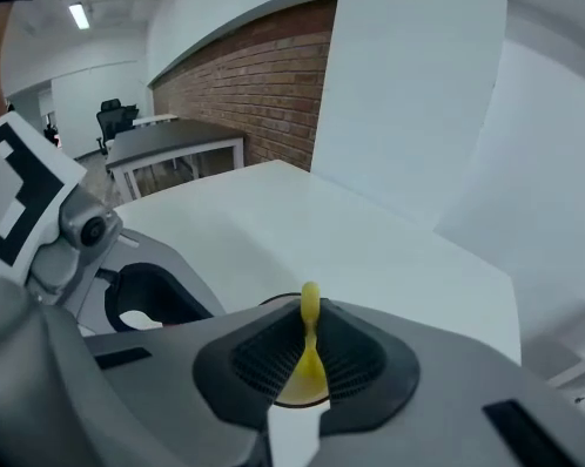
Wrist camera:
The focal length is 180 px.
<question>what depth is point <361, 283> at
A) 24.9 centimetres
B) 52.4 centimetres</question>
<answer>A</answer>
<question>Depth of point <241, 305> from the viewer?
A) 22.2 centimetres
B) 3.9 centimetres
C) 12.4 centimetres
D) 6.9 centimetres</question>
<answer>A</answer>
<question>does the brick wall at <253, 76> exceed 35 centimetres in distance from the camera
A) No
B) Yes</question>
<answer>B</answer>
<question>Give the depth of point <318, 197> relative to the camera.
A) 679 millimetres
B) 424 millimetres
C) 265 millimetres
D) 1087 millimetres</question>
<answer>B</answer>
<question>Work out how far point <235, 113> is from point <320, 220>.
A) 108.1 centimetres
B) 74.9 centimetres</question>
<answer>A</answer>
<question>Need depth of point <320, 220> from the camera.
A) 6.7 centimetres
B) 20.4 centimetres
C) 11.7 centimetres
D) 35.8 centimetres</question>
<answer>D</answer>
